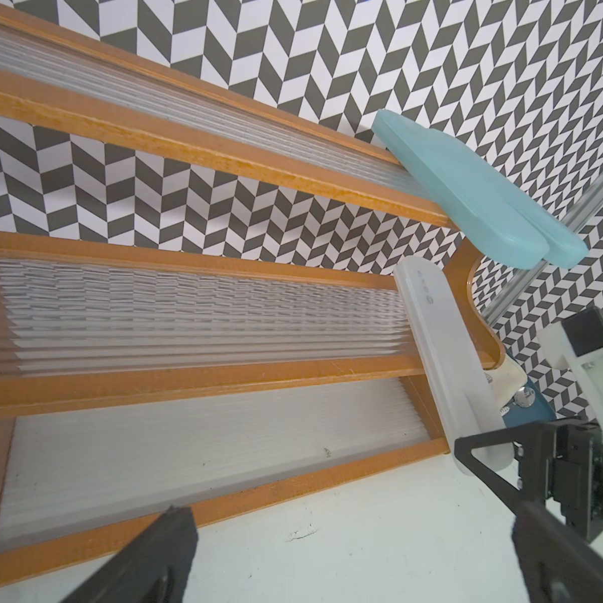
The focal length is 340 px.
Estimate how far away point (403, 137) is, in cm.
30.7
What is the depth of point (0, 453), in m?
0.259
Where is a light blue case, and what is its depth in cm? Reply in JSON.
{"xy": [511, 229], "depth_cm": 24.6}
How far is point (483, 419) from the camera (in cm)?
30.7
